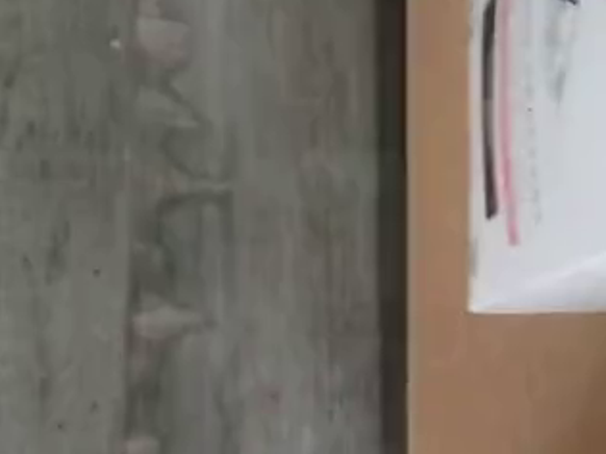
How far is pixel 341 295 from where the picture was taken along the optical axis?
44.8 cm

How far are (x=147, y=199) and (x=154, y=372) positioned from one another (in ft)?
0.212

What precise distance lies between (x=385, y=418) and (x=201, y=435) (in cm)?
6.9

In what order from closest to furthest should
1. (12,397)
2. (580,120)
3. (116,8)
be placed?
(580,120) → (12,397) → (116,8)

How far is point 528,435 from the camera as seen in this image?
0.374 meters

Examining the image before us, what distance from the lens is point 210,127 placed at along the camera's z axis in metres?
0.454

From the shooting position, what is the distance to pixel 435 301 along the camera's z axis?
381mm

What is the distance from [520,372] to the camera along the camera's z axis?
37.8 centimetres

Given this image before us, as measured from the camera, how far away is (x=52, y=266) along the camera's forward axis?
438 millimetres

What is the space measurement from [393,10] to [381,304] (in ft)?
0.394

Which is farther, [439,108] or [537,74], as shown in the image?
[439,108]

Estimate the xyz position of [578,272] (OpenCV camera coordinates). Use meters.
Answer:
(0.067, 0.011, 0.276)

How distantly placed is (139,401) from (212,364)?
29 mm

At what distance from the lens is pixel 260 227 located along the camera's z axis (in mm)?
449

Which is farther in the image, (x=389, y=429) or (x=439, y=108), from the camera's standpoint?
(x=389, y=429)

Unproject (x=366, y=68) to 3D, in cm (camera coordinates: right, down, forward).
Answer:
(2.5, -6.4, 46.3)

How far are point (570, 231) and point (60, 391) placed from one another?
225 mm

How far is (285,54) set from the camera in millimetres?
462

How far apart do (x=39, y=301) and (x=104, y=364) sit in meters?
0.033

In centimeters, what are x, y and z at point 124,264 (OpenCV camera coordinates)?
(-6.6, 1.4, 44.1)

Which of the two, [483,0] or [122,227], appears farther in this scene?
[122,227]

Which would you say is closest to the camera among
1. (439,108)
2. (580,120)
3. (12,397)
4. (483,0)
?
(580,120)

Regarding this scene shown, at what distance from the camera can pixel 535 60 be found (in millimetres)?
298
